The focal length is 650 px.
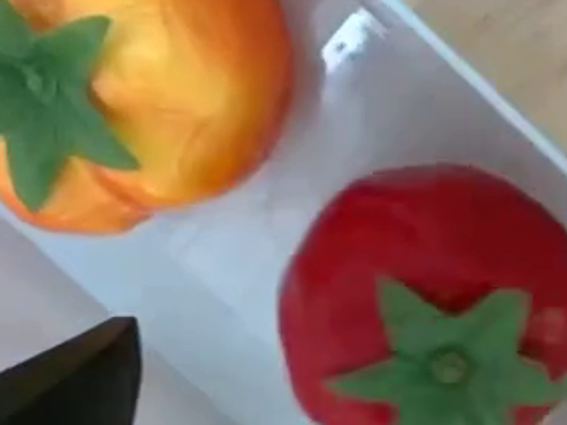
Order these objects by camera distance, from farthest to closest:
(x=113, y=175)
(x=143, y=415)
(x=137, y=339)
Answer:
(x=143, y=415)
(x=113, y=175)
(x=137, y=339)

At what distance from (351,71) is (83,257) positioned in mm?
105

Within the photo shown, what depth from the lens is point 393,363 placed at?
0.402 ft

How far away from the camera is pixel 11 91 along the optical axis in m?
0.129

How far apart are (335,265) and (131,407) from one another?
0.163 ft

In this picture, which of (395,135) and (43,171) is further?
(395,135)

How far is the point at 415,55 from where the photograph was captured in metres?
0.175

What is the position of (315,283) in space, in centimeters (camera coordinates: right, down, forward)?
(0.7, 1.5, 13.5)

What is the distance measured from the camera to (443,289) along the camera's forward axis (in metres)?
0.121

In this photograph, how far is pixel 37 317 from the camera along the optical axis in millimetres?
194

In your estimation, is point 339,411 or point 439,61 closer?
point 339,411

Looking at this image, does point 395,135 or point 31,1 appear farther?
point 395,135

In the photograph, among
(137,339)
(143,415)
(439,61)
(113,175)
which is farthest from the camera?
(143,415)

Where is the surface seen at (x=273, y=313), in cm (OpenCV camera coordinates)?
(-0.3, 3.2, 20.4)

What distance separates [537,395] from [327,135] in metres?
0.095

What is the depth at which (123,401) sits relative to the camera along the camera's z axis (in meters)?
0.099

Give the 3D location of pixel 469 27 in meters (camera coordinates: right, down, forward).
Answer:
(0.050, -0.049, 0.172)

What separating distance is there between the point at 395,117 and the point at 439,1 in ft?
0.106

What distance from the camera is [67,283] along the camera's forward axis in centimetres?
21.1

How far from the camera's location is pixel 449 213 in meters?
0.129

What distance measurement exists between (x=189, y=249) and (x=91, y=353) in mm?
115

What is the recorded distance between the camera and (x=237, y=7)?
125 millimetres

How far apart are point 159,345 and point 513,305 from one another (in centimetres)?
13.4
